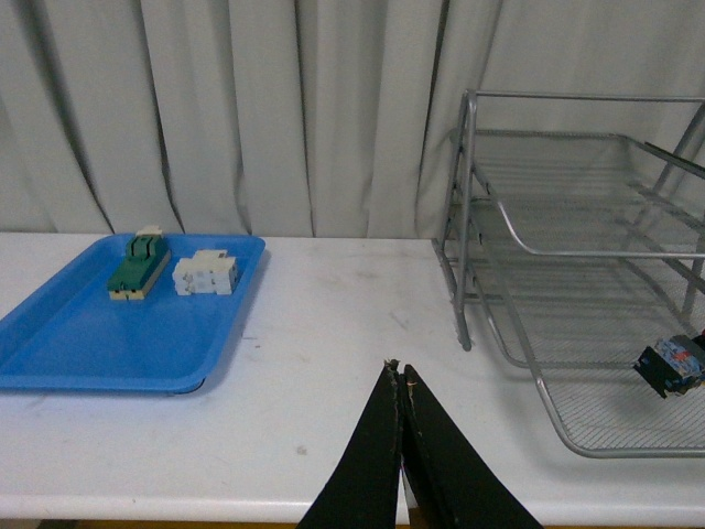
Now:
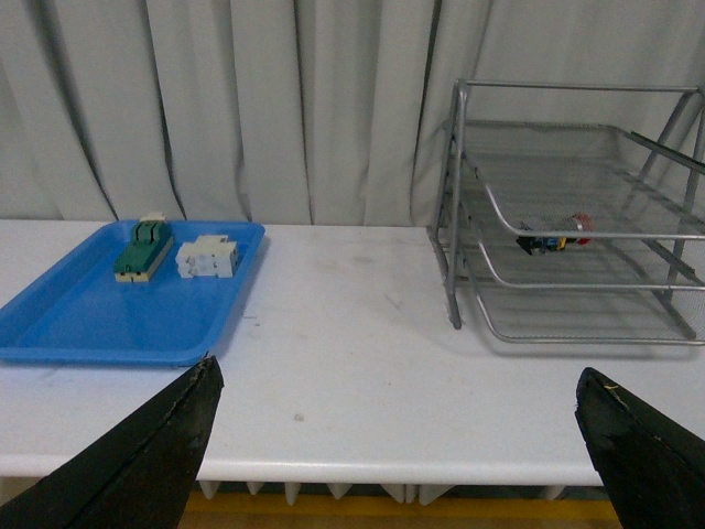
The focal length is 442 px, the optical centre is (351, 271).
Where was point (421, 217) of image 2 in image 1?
[426, 229]
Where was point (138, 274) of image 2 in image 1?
[133, 292]
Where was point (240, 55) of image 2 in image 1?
[239, 64]
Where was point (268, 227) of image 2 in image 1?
[268, 240]
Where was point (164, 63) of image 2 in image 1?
[160, 72]
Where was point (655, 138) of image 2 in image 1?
[671, 149]
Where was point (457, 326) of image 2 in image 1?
[467, 348]
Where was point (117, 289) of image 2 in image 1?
[111, 308]
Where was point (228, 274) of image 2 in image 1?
[227, 292]
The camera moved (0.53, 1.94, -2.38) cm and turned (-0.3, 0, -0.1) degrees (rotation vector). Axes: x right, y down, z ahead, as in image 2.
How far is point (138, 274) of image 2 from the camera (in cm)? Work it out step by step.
Match in image 1: (133, 292)
Lens distortion: small
Corrected for the turn = (133, 292) rotated by (0.3, 0, 0.1) degrees = (133, 289)
Disparity in y = 289 - 274 = 15 px
Pixels from centre = 289 - 271 = 18 px
Depth = (focal length · move down - pixels from centre · move ahead) / disparity = (442 · 1.94 - 18 · (-2.38)) / 15 = (857.48 - (-42.84)) / 15 = 900.32 / 15 = 60.0 cm
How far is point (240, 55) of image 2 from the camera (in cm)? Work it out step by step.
Match in image 1: (239, 64)
Lens distortion: small
Corrected for the turn = (239, 64) rotated by (0.3, 0, 0.1) degrees = (239, 61)
Disparity in y = 61 - 55 = 6 px, too small to triangulate
Depth ≈ 59.1 cm
